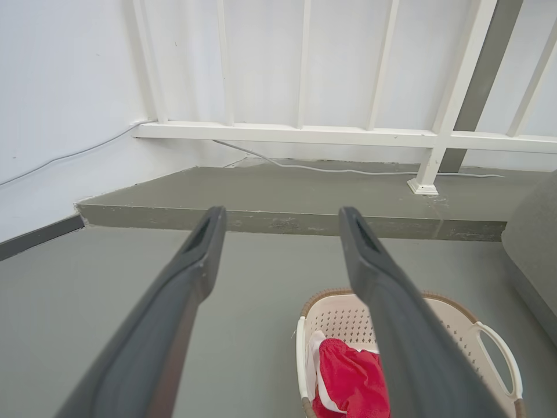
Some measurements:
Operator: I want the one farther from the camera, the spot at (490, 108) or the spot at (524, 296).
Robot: spot at (490, 108)
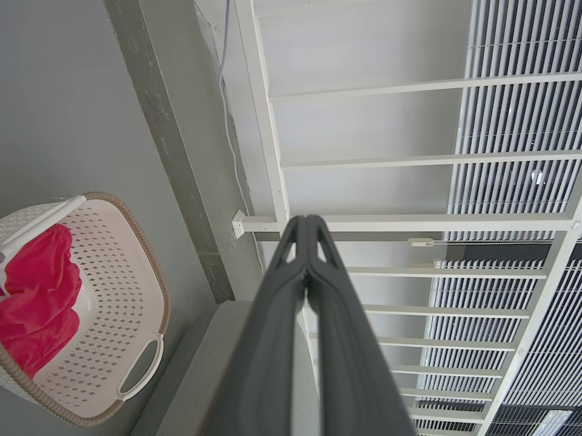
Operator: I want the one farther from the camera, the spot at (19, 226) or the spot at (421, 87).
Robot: spot at (421, 87)
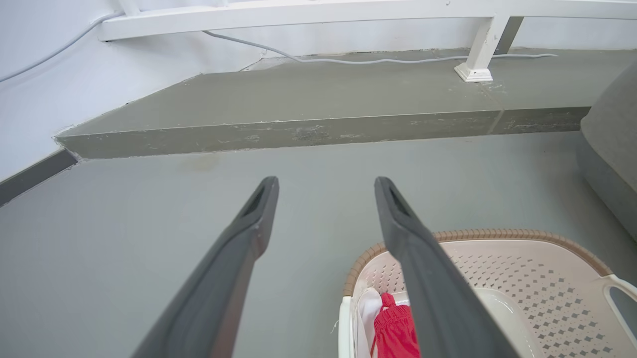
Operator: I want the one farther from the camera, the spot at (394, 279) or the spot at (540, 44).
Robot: spot at (540, 44)
